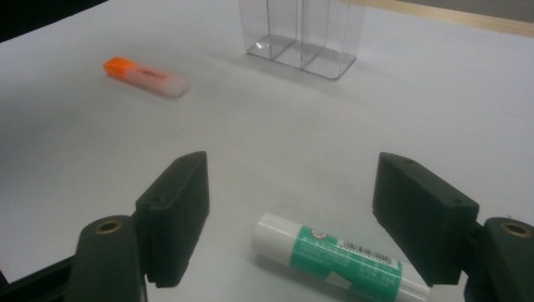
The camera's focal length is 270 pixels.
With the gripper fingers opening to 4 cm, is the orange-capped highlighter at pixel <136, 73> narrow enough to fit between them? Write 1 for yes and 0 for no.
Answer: 1
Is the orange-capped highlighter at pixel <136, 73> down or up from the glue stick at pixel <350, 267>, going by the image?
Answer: up
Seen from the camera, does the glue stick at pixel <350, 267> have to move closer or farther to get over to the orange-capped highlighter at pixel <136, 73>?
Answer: farther
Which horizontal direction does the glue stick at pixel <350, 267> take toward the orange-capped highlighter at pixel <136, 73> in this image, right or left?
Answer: left
